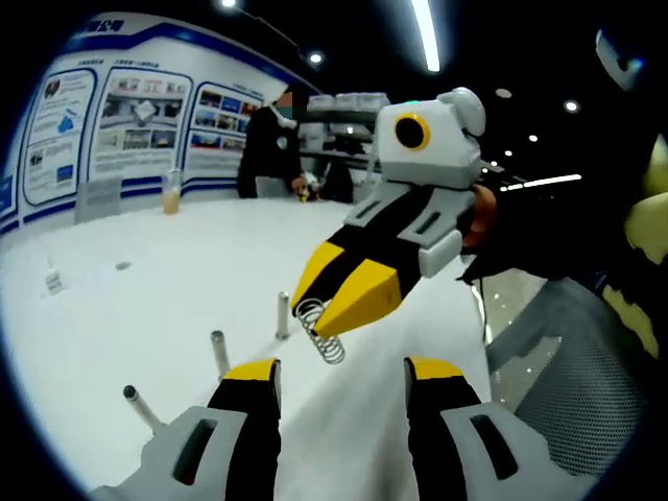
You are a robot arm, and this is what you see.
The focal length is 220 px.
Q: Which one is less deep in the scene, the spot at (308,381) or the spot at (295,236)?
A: The spot at (308,381), by the look of it.
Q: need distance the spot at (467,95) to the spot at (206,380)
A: Estimated: 31.8 cm.
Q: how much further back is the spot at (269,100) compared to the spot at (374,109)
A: I'd say 32.9 cm.
